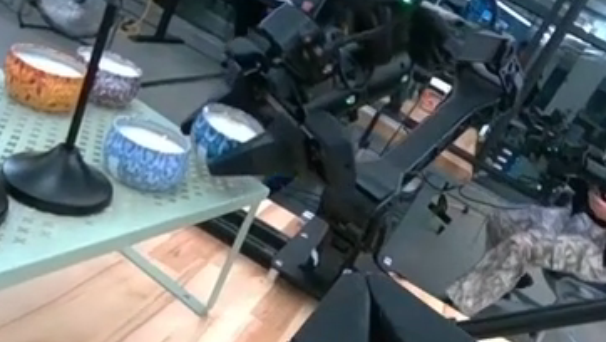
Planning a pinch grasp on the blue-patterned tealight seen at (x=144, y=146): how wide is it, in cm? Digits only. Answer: 6.8
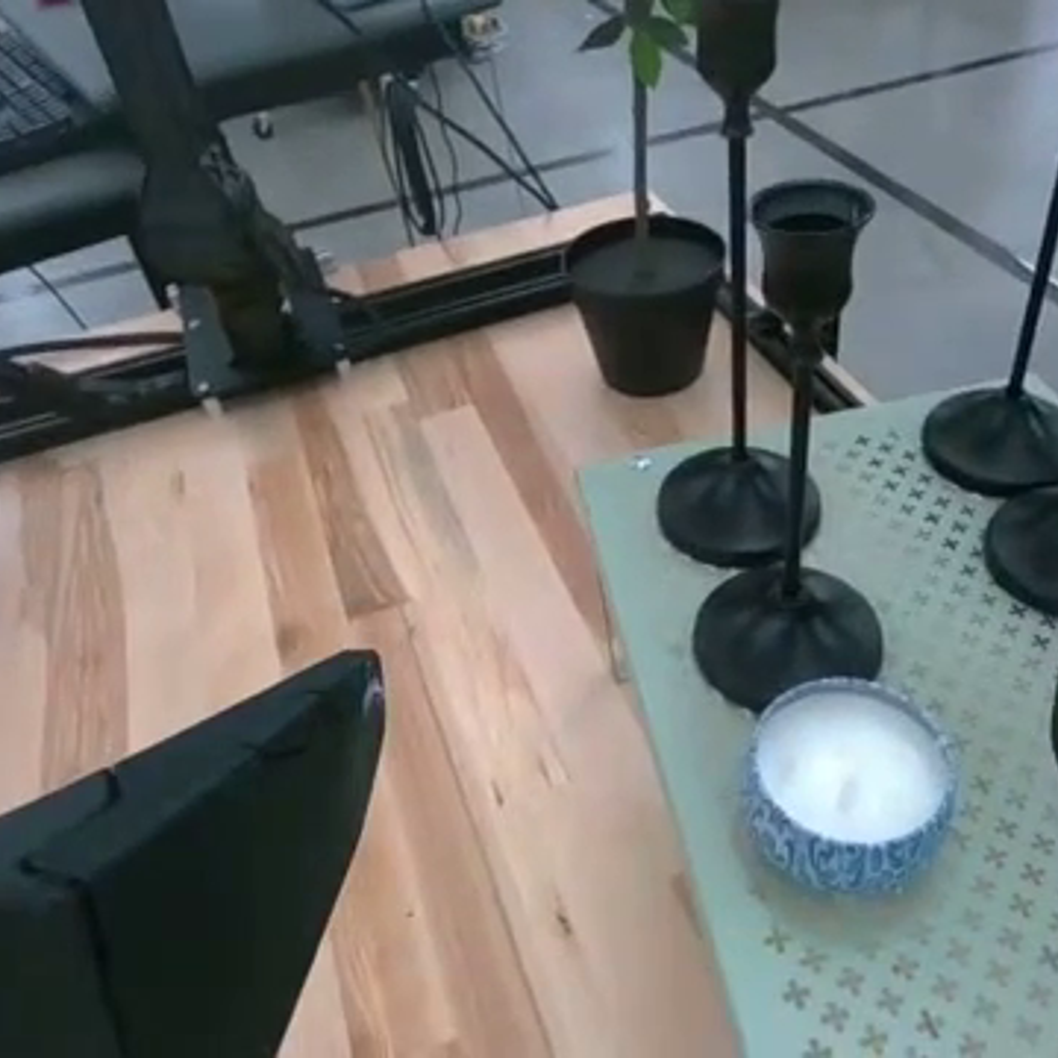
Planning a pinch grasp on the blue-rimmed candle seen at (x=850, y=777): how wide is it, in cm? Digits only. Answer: 6.0
